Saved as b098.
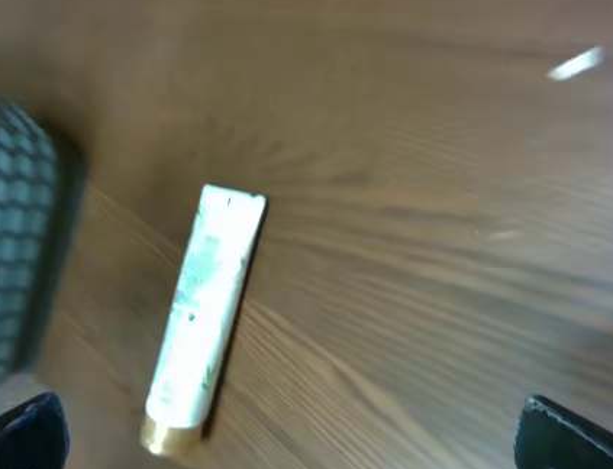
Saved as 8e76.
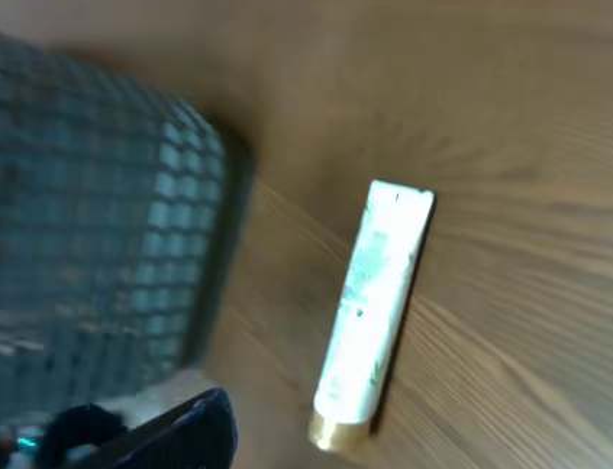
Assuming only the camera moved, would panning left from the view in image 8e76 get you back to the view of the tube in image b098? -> no
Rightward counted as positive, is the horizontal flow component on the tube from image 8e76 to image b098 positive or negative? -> negative
